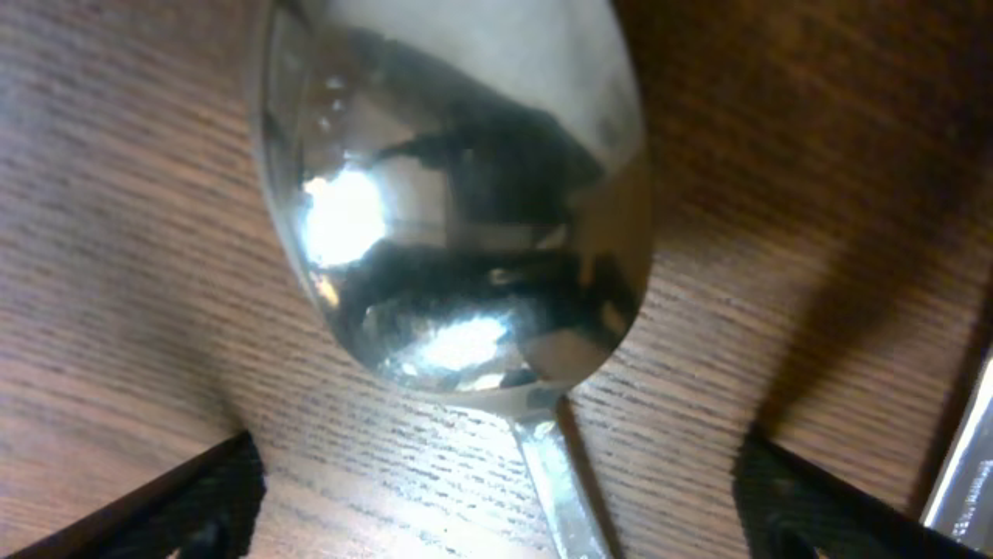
Seen from the gripper's frame, the fingertips reach the shiny metal spoon at <446, 111> by moving 0.4 centimetres left, 6.5 centimetres up and 2.1 centimetres back.
